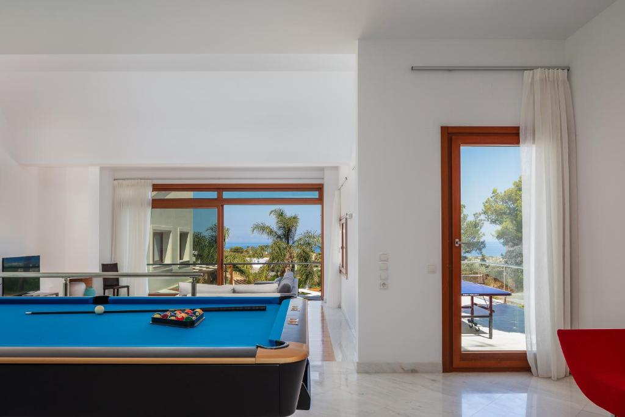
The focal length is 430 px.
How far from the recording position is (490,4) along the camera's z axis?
3.24 meters

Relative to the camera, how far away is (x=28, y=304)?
287cm

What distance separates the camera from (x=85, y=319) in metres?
2.42

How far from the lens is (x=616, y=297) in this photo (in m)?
3.17

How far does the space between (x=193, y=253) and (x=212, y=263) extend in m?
0.49

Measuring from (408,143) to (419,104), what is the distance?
1.18 ft

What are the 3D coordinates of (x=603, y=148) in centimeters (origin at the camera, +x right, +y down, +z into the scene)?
(225, -46, 332)

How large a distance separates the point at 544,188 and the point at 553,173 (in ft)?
0.50

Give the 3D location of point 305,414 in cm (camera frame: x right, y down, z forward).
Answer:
(-5, 138, 287)

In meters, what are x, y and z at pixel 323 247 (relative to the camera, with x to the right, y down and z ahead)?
(0.23, 0.79, 8.65)

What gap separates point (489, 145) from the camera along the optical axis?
3.83 m

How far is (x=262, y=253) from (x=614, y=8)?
7.15 m

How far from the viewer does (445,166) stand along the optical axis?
150 inches

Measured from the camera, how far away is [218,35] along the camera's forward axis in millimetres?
3709

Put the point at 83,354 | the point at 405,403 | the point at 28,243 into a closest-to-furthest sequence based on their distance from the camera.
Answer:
the point at 83,354, the point at 405,403, the point at 28,243

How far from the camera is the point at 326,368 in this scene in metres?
3.91

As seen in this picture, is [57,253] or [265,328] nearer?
[265,328]

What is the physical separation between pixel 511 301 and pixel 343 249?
3.61 meters

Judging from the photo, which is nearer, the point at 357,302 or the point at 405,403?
the point at 405,403

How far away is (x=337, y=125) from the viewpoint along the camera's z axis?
6.35m

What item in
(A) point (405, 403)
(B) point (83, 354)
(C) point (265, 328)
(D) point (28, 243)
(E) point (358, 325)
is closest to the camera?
(B) point (83, 354)

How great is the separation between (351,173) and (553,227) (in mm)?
2963

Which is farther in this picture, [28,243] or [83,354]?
[28,243]
